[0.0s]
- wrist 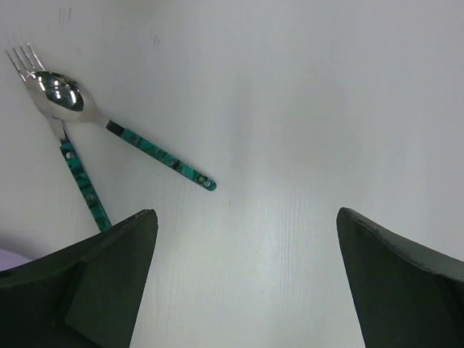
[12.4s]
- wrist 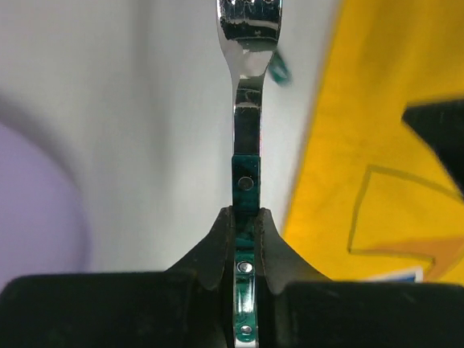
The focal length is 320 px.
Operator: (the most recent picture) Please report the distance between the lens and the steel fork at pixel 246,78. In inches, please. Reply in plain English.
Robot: Somewhere near 4.5 in.
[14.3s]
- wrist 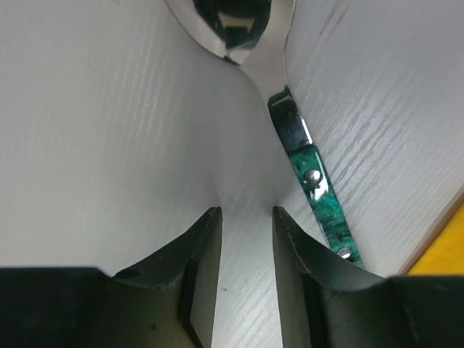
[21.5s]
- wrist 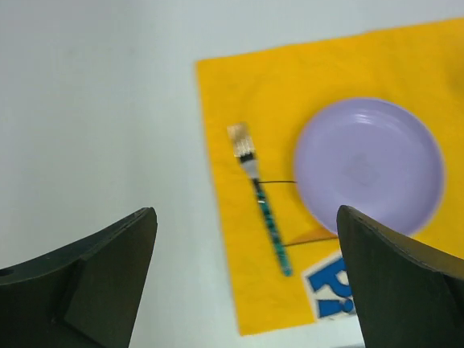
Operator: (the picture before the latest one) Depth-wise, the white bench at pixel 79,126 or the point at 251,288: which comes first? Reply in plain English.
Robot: The closer one is the white bench at pixel 79,126.
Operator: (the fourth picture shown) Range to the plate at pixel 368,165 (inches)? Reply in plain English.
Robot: It's about 16.9 in away.
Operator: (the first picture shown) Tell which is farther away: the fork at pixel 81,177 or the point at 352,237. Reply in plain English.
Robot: Probably the fork at pixel 81,177.
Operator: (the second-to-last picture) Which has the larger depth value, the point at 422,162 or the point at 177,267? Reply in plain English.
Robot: Farther: the point at 422,162
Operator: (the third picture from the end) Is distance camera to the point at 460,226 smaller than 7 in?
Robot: no
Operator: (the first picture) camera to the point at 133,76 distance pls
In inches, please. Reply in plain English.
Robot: I'd say 13.6 in.
